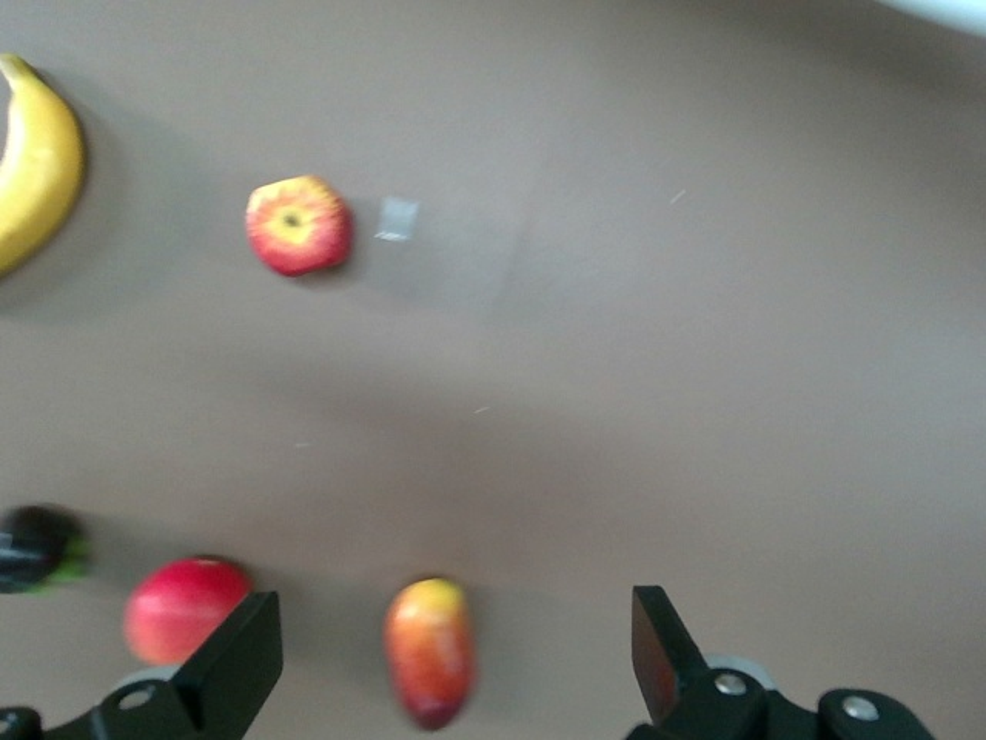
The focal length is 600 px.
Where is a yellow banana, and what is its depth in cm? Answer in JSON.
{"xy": [42, 162], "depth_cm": 41.0}
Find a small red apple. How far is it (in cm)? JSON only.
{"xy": [299, 222], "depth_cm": 39.4}
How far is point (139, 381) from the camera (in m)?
0.461
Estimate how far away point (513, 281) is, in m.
0.465
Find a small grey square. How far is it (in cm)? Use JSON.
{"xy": [398, 215], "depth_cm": 45.4}
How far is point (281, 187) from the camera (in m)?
0.390
